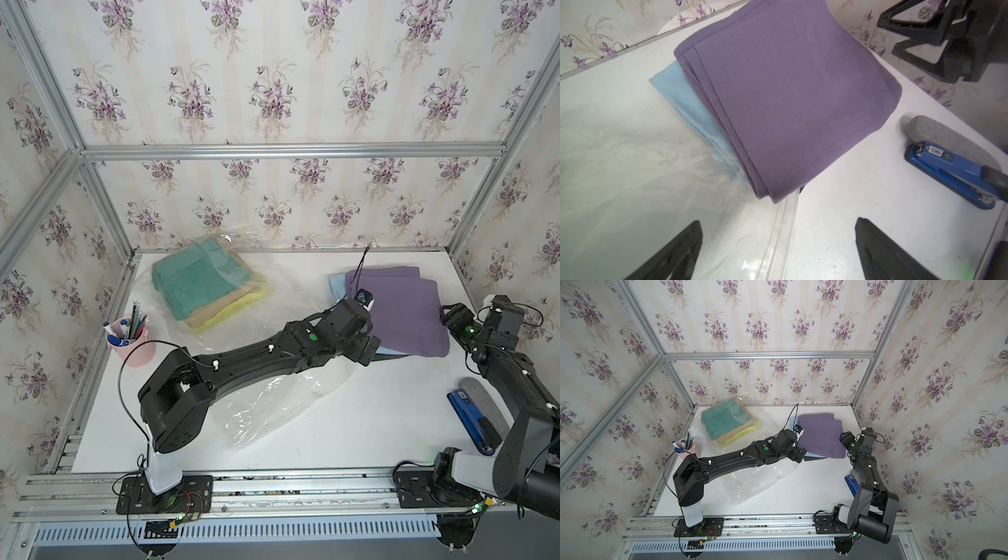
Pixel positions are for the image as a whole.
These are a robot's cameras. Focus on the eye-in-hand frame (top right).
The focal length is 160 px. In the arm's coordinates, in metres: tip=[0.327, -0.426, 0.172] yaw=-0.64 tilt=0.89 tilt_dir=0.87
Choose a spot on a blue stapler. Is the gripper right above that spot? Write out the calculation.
Blue stapler: at (948, 167)
Where the gripper would land: (773, 219)
Gap right in the picture ≈ 0.293 m
Gap up in the picture ≈ 0.074 m
Picture right, in the arm's axes = (cos(yaw), sin(yaw)) = (cos(-0.64), sin(-0.64)) = (0.802, -0.597)
Picture up, in the arm's axes = (-sin(yaw), cos(yaw)) = (0.597, 0.802)
Move = gap right * picture right + gap up * picture up = 0.293 * (0.802, -0.597) + 0.074 * (0.597, 0.802) = (0.279, -0.116) m
Goal = tip + move = (0.327, -0.426) + (0.279, -0.116) = (0.606, -0.542) m
Length of the move = sqrt(0.279^2 + (-0.116)^2) = 0.302 m
Lined up (within 0.02 m)? 0.302 >= 0.02, so no
